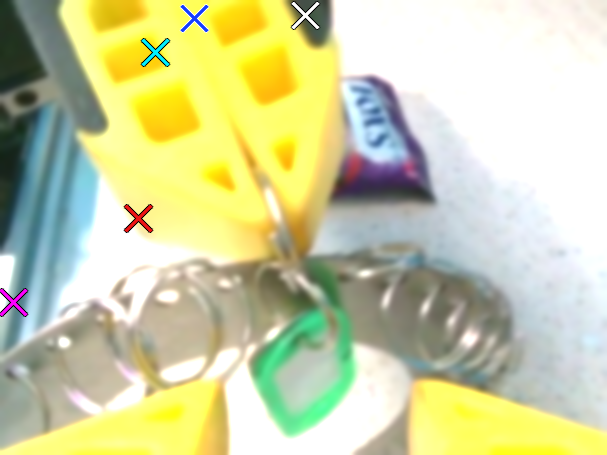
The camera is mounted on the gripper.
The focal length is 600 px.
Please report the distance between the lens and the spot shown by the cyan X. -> 108 millimeters
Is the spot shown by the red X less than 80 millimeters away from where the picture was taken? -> No
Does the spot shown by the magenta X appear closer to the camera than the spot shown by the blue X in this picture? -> No
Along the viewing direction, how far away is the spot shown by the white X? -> 110 millimeters
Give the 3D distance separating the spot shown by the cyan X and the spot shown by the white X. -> 29 millimeters
